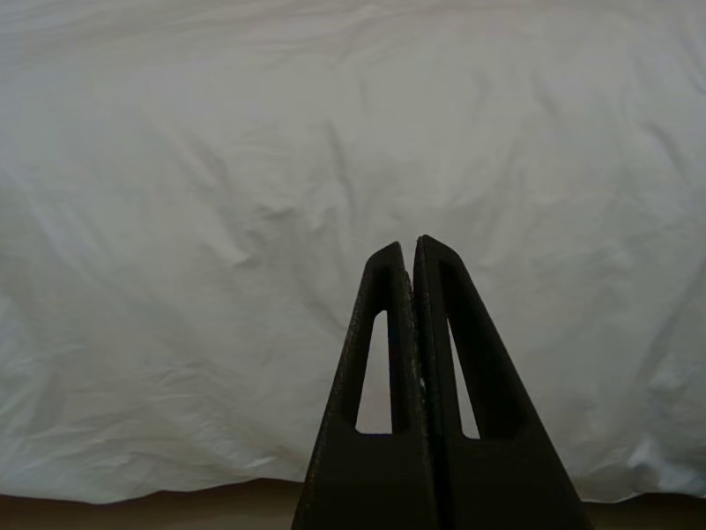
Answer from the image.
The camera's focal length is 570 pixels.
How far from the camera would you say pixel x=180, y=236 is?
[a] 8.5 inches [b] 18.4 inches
b

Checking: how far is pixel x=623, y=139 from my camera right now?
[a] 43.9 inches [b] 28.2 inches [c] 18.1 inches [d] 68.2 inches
c

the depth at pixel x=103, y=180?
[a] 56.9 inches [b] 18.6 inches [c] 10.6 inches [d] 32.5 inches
b

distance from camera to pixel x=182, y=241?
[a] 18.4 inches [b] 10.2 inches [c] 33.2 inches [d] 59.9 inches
a

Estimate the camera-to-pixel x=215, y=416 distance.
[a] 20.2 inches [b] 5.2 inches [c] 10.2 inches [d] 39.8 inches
a

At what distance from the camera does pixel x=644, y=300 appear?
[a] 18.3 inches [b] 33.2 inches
a

